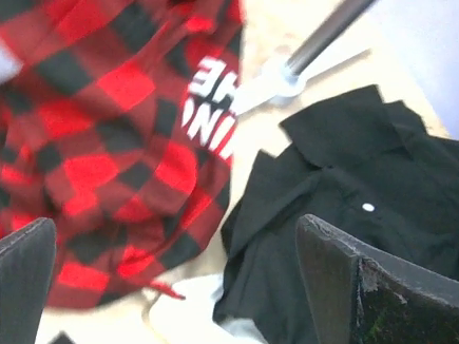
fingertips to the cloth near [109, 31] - 23.5 centimetres
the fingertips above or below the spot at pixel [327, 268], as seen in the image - above
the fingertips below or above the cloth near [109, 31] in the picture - below
